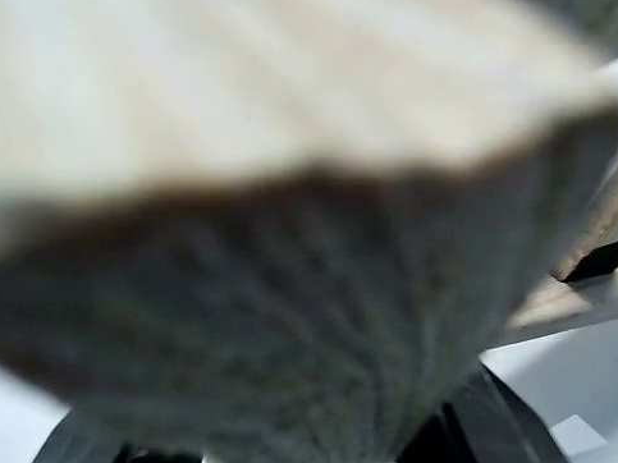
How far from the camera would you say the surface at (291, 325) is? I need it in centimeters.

4.8 cm

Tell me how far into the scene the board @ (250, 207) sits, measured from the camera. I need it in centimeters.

3.9 cm

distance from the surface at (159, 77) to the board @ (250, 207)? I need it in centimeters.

1.7 cm

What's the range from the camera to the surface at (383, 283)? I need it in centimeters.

4.7 cm

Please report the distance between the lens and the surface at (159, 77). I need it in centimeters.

4.3 cm

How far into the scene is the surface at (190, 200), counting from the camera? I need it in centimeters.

3.8 cm

